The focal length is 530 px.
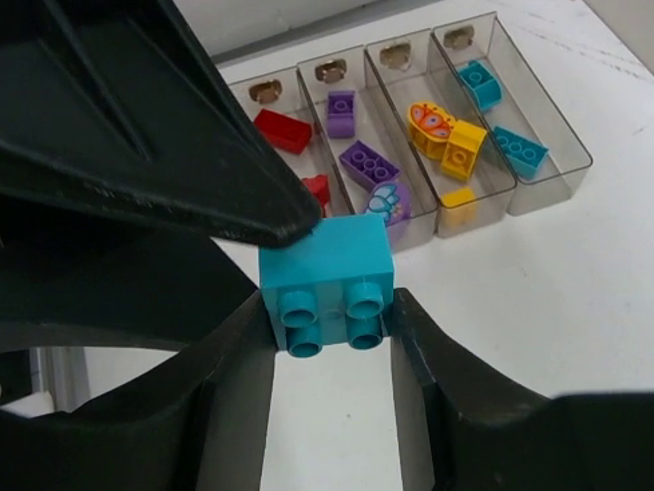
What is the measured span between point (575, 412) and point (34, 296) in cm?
15.2

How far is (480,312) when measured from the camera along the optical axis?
49.1 centimetres

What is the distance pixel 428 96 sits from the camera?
0.610m

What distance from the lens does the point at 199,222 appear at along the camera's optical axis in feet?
0.352

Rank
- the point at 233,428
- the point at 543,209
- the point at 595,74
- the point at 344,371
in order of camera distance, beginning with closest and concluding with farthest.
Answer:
the point at 233,428 → the point at 344,371 → the point at 543,209 → the point at 595,74

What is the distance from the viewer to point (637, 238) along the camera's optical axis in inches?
20.00

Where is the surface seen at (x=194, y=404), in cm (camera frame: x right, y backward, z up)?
(-1.9, -7.7, -2.3)

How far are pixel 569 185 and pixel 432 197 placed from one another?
0.441 ft

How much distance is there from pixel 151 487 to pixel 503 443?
38 millimetres

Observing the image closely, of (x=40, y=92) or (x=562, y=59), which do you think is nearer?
(x=40, y=92)

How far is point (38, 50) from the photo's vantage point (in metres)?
0.119

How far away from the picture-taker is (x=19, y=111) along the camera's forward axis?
0.108 m

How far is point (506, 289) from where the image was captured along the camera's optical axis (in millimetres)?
499

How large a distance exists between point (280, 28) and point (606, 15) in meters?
0.444

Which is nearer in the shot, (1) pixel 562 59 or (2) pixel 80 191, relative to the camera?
(2) pixel 80 191

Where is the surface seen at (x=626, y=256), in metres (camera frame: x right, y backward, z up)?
(0.294, -0.501, -0.011)

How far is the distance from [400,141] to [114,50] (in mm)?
446

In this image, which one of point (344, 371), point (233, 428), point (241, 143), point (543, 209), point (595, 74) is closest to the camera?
point (233, 428)

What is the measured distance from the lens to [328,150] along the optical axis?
1.768 feet

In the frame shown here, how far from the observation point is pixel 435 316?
0.495 metres

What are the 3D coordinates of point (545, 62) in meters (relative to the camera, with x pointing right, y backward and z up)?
(0.268, -0.628, 0.225)

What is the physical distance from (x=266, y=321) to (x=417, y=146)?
486 mm

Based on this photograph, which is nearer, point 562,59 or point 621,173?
point 621,173
